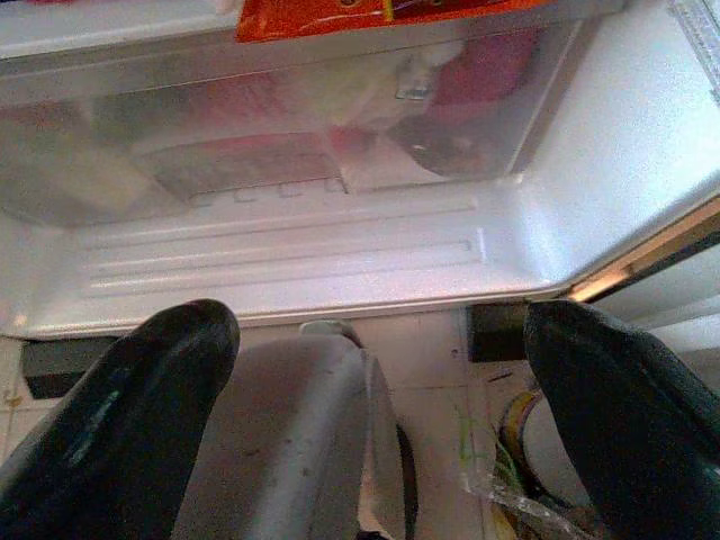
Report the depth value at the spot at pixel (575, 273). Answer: About 418 millimetres.
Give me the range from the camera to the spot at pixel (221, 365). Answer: About 96 millimetres.
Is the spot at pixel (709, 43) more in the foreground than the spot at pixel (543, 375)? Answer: No.
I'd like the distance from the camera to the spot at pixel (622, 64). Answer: About 291 millimetres.
